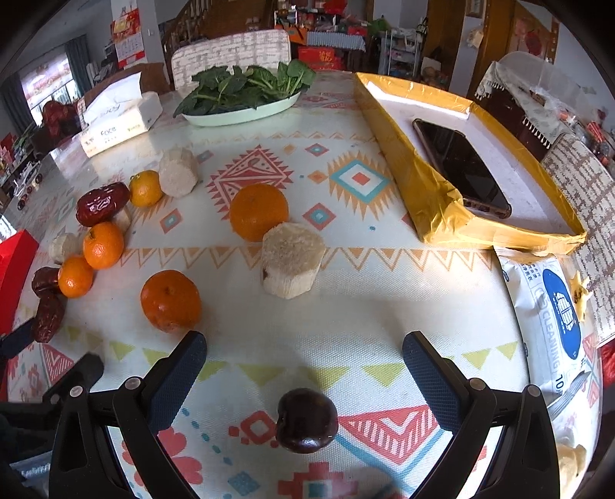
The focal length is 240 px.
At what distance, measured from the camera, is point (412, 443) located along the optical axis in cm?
8.4

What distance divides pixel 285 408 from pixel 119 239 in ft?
0.512

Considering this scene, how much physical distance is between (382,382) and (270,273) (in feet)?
0.258

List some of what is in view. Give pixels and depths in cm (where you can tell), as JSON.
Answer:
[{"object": "yellow tray", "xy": [434, 200], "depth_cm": 12.3}, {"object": "pale sugarcane chunk", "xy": [290, 259], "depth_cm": 11.3}, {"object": "wipes pack", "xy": [546, 307]}, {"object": "dark plum", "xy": [306, 420], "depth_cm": 7.6}, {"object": "phone", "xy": [461, 165], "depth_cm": 18.2}]

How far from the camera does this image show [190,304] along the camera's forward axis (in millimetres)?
103

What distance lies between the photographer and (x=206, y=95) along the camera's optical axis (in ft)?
0.749

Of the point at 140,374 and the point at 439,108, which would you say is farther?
the point at 439,108

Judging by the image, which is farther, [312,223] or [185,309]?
[312,223]

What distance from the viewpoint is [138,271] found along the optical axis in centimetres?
13.7

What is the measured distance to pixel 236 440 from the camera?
8.8cm

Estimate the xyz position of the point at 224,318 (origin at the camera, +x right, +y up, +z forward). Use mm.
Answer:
(-43, -29, 122)

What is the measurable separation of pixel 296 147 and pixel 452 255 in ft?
0.555

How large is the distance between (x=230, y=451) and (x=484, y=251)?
0.695ft

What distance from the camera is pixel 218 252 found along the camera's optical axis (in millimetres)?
144

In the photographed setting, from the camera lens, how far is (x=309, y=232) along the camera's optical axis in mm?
124

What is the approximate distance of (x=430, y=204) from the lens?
0.420 ft

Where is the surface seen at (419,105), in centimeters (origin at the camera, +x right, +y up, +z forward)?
(19.5, 26.8, 29.4)
